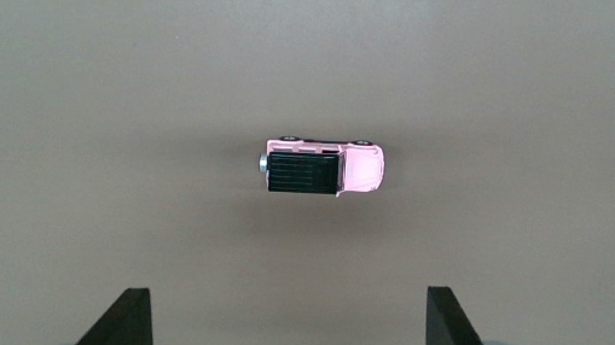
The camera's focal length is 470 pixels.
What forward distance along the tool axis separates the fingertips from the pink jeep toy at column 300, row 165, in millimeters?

The pink jeep toy at column 300, row 165: 303 mm.

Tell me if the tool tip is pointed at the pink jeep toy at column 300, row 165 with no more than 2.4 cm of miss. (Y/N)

Y

